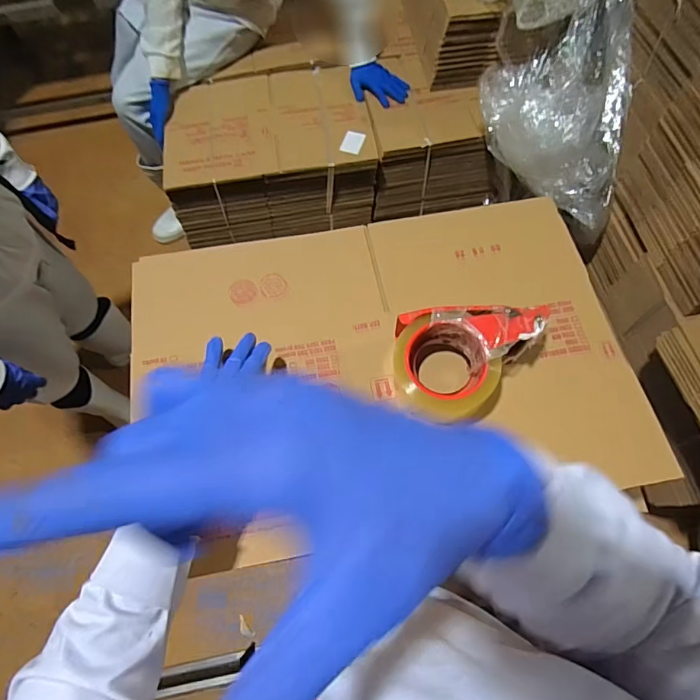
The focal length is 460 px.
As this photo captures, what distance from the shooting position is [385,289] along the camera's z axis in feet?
1.78

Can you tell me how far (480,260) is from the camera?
1.835 feet

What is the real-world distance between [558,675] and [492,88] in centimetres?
116.2

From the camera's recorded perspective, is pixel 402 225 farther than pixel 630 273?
No

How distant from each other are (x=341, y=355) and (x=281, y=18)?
3.987ft

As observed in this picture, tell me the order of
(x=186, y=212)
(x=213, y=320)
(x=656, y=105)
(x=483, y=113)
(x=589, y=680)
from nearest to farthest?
(x=589, y=680) < (x=213, y=320) < (x=656, y=105) < (x=483, y=113) < (x=186, y=212)

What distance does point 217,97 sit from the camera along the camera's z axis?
1.24m

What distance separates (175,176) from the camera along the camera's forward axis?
1.13 m

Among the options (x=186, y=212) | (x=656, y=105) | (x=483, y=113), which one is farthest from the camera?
(x=186, y=212)

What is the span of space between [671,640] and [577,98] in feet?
3.39

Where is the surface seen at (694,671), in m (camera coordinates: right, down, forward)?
(0.156, 0.146, 0.208)

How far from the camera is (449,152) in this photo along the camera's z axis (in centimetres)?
116.8

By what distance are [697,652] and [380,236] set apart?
0.47 m

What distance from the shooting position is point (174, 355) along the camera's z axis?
51.0 centimetres

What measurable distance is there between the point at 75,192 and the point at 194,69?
79.5cm

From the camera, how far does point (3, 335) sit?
85.0 centimetres

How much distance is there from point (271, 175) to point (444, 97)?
0.49 metres

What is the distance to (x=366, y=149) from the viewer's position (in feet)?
3.73

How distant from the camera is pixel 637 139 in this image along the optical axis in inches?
39.41

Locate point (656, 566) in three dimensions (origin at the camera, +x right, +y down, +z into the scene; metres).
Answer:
(0.157, 0.111, 0.234)

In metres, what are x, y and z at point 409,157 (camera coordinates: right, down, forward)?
(0.149, -0.485, 1.155)

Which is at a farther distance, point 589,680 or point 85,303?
point 85,303

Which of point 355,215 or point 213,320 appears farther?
point 355,215
